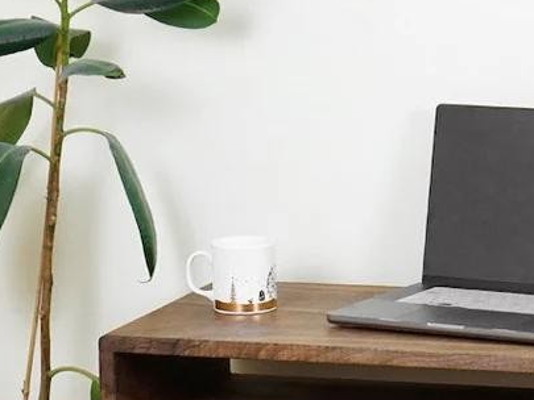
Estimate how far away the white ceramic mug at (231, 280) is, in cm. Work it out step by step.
Endpoints: (185, 275), (276, 275)
Real span ≈ 11.7 cm
Span in the image = 276 − 185 = 91 px
Focal length ≈ 1980 px
Distance from the camera = focal length × real span / span in the image = 1980 × 11.7 / 91 = 254.6 cm
